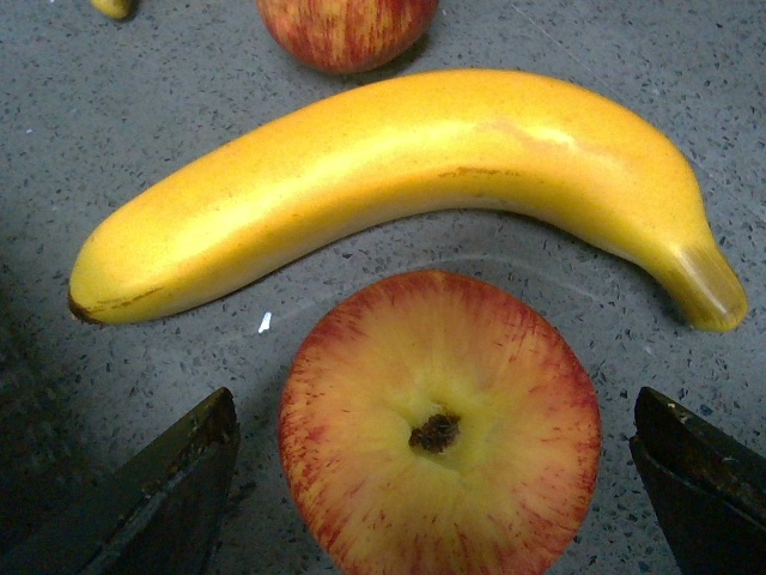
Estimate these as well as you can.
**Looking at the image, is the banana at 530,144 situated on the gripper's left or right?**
right

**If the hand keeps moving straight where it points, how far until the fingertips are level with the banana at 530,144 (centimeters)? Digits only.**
5.3

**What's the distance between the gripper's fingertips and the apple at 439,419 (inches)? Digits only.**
0.7

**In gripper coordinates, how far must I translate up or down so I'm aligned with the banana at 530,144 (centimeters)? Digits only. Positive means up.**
4.1

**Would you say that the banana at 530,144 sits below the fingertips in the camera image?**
no

